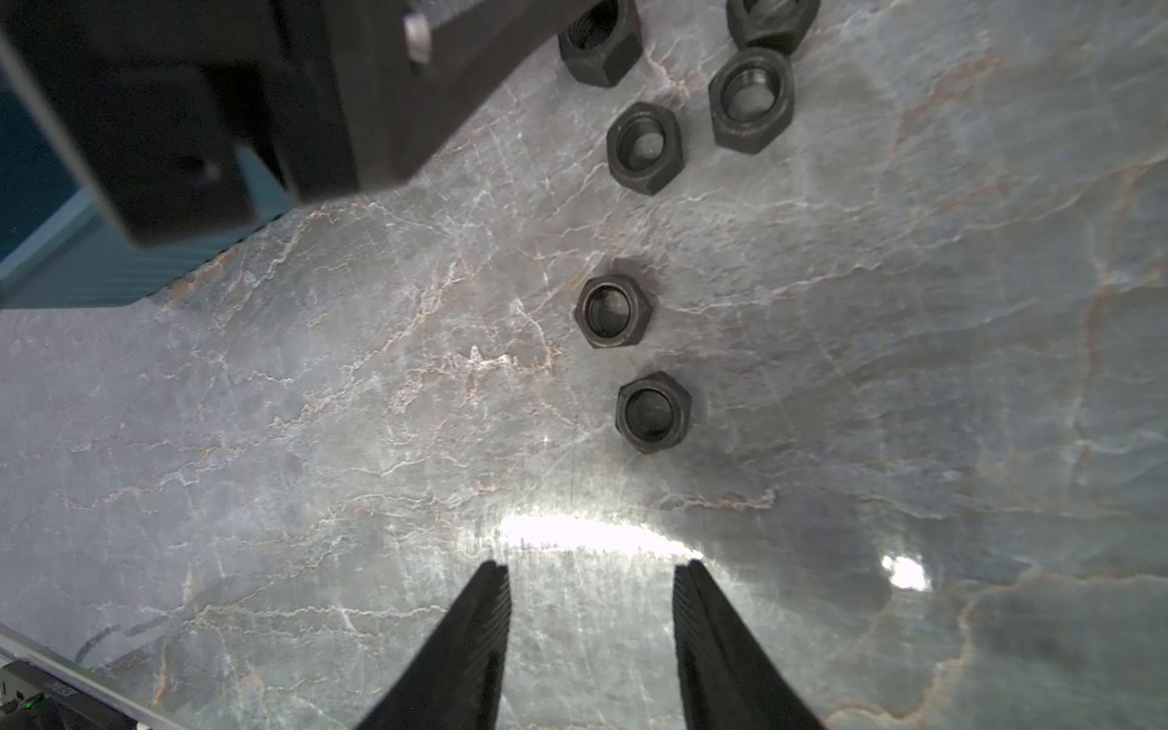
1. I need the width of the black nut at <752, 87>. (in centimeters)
Maybe 2.1 cm.
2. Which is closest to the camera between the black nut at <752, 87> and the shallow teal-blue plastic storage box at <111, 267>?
The black nut, I think.
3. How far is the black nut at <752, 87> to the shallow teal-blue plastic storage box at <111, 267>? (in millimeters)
I get 278 mm.
